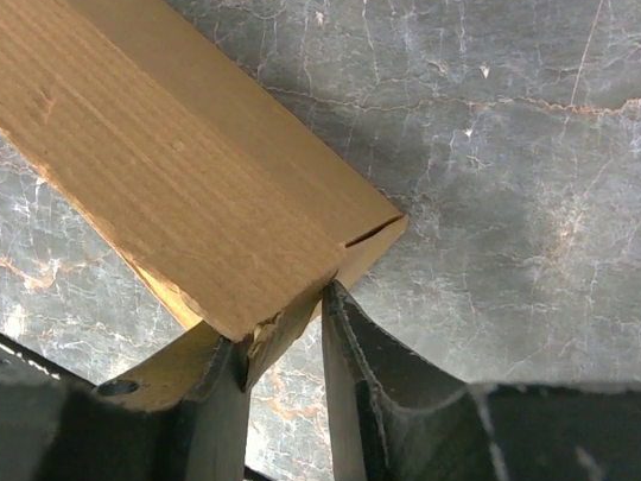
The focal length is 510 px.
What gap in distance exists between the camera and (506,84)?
0.200 meters

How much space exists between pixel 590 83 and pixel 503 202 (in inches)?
2.05

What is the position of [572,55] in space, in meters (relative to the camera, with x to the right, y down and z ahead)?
(0.092, -0.068, 0.191)

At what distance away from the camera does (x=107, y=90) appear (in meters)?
0.135

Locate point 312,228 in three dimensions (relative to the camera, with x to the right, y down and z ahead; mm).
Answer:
(-2, -3, 139)

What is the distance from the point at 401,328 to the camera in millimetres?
230

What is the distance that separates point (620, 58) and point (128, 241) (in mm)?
179

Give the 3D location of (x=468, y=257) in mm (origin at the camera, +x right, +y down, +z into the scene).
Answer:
(61, 7, 215)

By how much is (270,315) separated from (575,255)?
0.139 m

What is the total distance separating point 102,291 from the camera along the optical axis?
287 millimetres

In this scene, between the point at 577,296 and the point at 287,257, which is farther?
the point at 577,296

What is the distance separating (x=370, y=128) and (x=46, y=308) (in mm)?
225

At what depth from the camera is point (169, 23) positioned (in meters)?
0.208

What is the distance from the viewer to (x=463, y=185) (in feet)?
0.694

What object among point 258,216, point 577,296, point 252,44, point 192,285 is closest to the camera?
point 192,285

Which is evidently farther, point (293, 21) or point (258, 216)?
point (293, 21)

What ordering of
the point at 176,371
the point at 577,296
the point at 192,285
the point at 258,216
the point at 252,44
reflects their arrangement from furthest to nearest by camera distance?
1. the point at 252,44
2. the point at 577,296
3. the point at 258,216
4. the point at 192,285
5. the point at 176,371

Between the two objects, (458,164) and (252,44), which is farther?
(252,44)

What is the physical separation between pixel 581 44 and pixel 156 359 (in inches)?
7.24

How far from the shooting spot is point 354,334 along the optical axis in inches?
3.96

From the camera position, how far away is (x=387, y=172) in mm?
221

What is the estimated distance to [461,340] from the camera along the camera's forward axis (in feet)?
0.729

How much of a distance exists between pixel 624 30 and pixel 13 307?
13.75 inches
